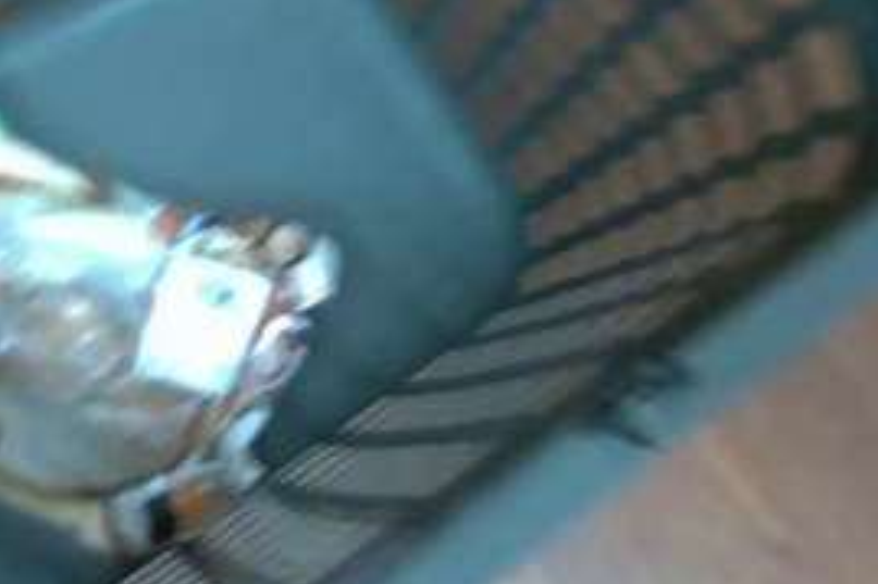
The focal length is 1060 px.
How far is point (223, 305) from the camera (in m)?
0.430
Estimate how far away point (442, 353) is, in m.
0.482
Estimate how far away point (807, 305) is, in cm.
24.9
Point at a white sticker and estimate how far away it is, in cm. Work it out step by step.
Pixel: (197, 337)
Edge pixels: (185, 385), (221, 267)
Size in pixels = √((221 - 185)² + (385 - 267)²) = 123 px
Actual size ≈ 4.9 cm
Distance from the camera = focal length × actual size / size in pixels = 1060 × 4.9 / 123 = 42.2 cm
